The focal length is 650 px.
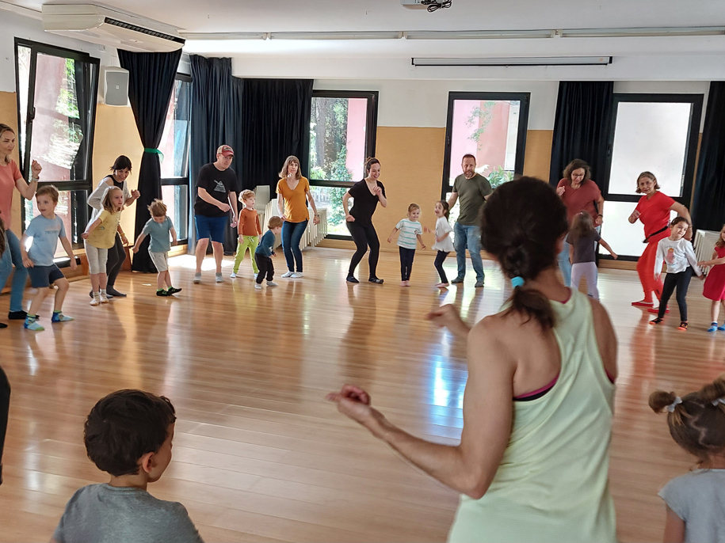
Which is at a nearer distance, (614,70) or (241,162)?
(614,70)

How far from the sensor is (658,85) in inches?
350

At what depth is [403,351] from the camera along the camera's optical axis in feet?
16.2

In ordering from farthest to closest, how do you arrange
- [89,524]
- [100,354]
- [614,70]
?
[614,70] > [100,354] > [89,524]

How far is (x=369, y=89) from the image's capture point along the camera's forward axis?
1004cm

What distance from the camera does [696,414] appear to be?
5.95ft

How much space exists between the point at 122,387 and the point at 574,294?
3329 millimetres

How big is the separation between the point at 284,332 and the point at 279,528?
9.65ft

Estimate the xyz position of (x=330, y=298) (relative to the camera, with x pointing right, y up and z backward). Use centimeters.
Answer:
(-32, -28, -669)

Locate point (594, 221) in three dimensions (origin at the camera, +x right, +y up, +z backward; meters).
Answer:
(2.33, 0.51, -6.41)

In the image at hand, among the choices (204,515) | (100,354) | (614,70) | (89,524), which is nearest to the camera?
(89,524)

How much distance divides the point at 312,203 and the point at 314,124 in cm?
278

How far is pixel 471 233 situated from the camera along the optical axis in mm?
7598

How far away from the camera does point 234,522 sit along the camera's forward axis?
2495 millimetres

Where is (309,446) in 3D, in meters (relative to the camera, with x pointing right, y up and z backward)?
(-0.26, -0.86, -3.18)

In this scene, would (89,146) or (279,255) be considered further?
(279,255)

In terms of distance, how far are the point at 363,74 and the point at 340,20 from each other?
2.86 meters

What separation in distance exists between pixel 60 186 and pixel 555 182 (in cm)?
639

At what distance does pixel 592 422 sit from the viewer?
1070 millimetres

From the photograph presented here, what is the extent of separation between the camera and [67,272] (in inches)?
283

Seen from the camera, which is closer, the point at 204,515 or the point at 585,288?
the point at 204,515

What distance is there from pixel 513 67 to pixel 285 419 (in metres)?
6.92

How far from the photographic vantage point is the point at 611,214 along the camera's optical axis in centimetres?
944
